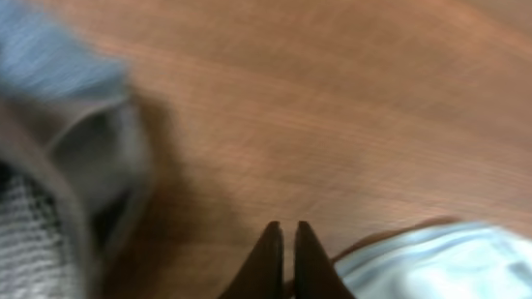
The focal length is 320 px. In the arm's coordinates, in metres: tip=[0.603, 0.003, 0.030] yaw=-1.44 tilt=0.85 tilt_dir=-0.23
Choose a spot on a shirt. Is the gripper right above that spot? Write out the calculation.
Shirt: pixel (465, 260)
Going straight down, the gripper lands at: (253, 234)
Offset right in the picture ≈ 0.119 m
Offset up in the picture ≈ -0.014 m
Picture right, in the arm's axes = (cos(yaw), sin(yaw)) = (cos(-1.44), sin(-1.44)) = (0.130, -0.991)
Picture up, in the arm's axes = (-sin(yaw), cos(yaw)) = (0.991, 0.130)
Move = offset right × picture right + offset up × picture up = 0.119 × (0.130, -0.991) + (-0.014) × (0.991, 0.130) = (0.002, -0.120) m
Target = tip + move = (0.603, 0.003) + (0.002, -0.120) = (0.605, -0.117) m
Distance to move = √(0.002² + (-0.120)²) = 0.120 m
Lined up (within 0.02 m)? 0.120 ≥ 0.02, so no
